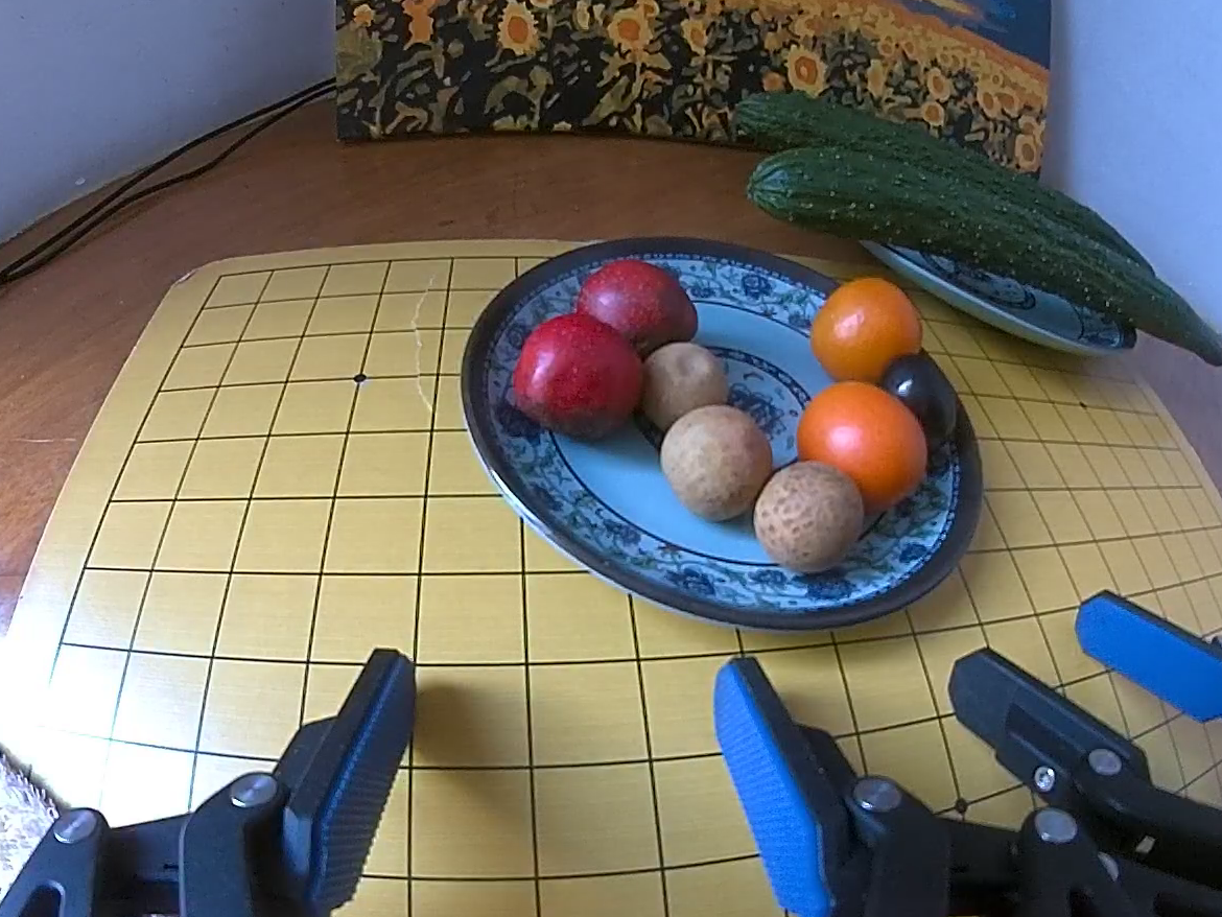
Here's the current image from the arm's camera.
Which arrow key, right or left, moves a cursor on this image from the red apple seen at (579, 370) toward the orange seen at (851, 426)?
right

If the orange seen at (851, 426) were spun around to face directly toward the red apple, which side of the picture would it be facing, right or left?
left

